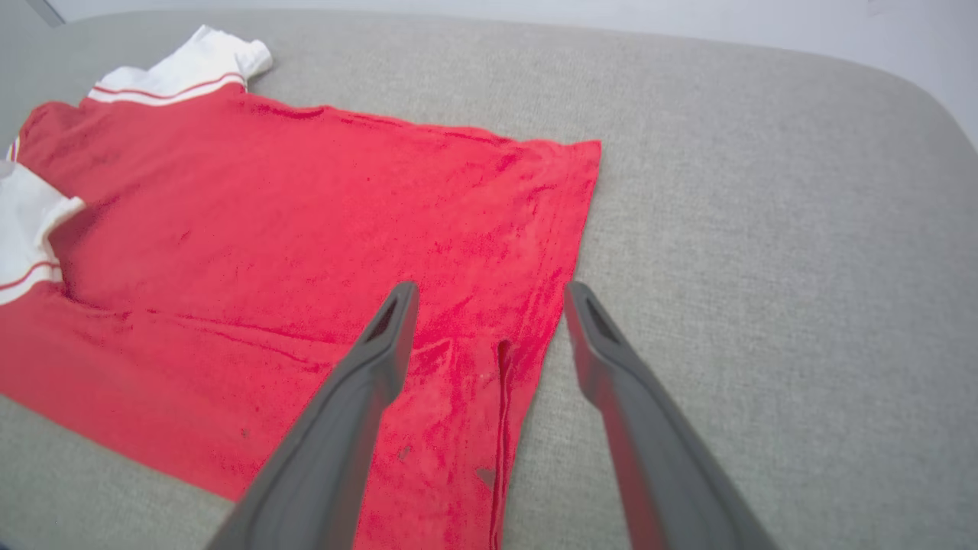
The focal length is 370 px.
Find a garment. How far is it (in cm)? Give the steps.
Location: (306, 230)
Endpoints: (212, 492), (326, 106)
Apparent span = √((326 - 212)² + (492 - 106)²) = 402 px
Physical span ≈ 24.9 cm
Depth = focal length × physical span / apparent span = 370 × 24.9 / 402 = 22.9 cm
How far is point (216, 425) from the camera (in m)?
0.178
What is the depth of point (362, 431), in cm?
7.0
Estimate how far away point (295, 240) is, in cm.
21.8
